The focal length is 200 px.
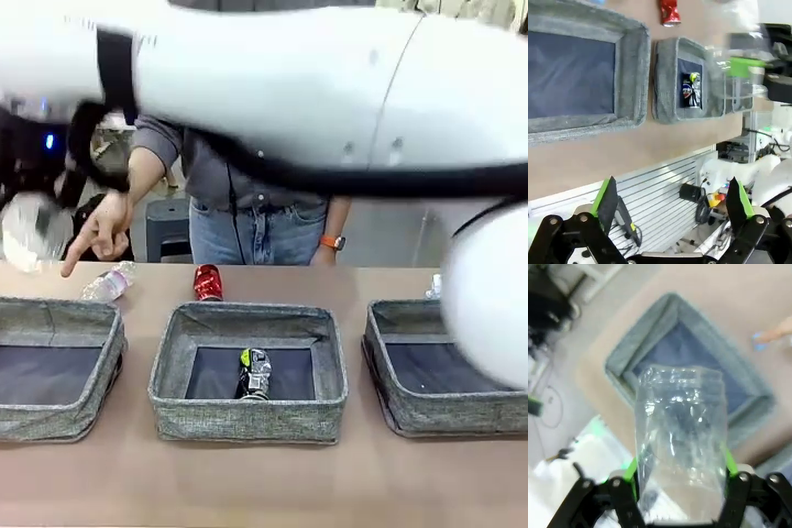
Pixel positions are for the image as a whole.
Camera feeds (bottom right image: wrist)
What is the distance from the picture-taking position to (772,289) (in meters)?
0.347

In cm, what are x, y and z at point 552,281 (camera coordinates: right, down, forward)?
(-96.2, -101.8, 141.9)

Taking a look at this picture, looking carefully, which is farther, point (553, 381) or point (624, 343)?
point (553, 381)

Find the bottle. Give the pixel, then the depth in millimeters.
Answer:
[681, 423], 109 millimeters

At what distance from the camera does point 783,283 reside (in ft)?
1.103

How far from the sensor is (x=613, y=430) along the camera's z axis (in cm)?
49.5

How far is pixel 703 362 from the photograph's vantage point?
0.403 metres

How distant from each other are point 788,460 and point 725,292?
359 millimetres

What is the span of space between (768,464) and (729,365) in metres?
0.210

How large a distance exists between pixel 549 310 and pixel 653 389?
5.067 ft

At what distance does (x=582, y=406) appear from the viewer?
5.227 feet

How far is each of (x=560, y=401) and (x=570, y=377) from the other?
259mm

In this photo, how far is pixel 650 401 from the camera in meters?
0.115

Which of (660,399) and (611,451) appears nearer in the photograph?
(660,399)

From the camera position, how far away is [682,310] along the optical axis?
396mm

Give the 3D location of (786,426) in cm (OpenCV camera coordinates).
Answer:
(26.1, 6.2, 35.7)

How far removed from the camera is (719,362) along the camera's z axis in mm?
392

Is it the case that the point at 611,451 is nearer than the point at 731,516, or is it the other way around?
the point at 731,516
